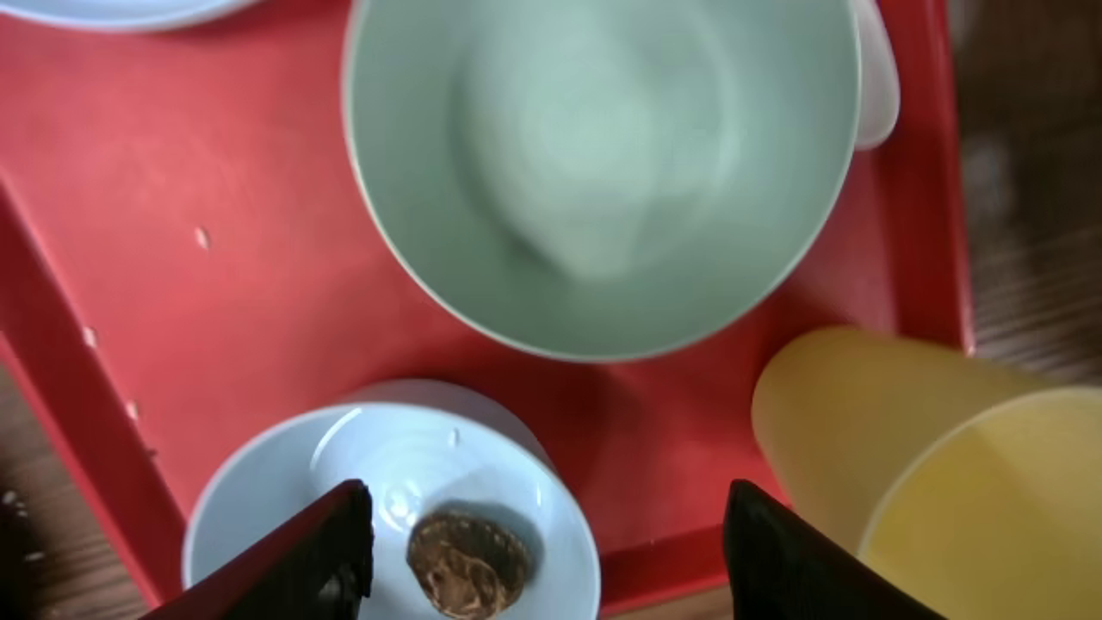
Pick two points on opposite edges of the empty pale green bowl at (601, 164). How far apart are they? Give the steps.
Real size: about 11.4 cm
Opposite edges: (359, 180), (842, 180)
Apparent size = 842 - 359 = 483 px
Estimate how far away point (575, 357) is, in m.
0.141
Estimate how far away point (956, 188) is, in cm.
16.7
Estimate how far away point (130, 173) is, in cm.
17.3
